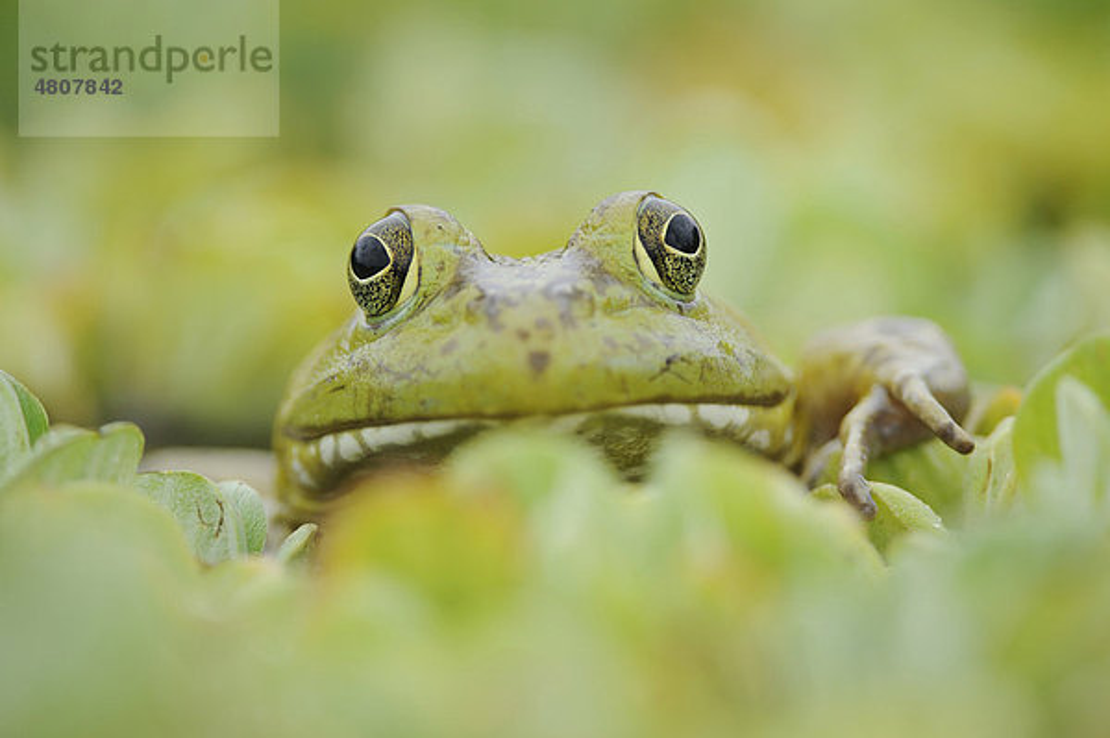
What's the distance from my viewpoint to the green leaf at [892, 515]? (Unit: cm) 21.0
